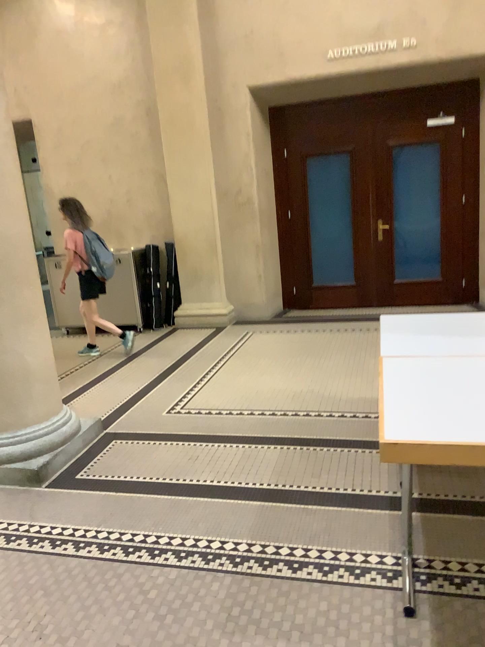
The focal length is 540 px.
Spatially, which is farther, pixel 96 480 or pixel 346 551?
pixel 96 480

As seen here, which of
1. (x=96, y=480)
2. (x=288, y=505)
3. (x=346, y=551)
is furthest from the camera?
(x=96, y=480)

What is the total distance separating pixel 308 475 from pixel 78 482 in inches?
50.7

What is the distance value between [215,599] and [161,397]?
2.34 m

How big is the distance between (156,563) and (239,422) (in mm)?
1501

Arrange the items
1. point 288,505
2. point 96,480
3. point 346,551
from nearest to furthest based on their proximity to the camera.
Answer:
point 346,551
point 288,505
point 96,480

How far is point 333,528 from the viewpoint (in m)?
2.42

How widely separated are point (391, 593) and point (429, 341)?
1.14 meters

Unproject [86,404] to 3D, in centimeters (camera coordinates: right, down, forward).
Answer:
(-122, 69, 422)

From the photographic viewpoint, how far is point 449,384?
6.61 feet

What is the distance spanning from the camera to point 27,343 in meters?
3.15

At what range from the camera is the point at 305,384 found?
4.32m

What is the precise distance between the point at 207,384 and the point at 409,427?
2.93 metres

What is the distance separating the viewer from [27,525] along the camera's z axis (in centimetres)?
265

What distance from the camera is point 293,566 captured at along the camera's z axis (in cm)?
220

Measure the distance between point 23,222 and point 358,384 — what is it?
266 centimetres

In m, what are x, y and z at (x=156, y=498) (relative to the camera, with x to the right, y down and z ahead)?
(-0.44, 0.95, 2.81)

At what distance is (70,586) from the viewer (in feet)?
7.22

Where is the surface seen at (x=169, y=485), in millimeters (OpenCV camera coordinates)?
(-393, 919, 2920)

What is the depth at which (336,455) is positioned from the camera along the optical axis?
3.11 m

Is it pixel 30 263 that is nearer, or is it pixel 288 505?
pixel 288 505

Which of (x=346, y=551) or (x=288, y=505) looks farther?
(x=288, y=505)

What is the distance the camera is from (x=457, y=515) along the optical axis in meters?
2.42
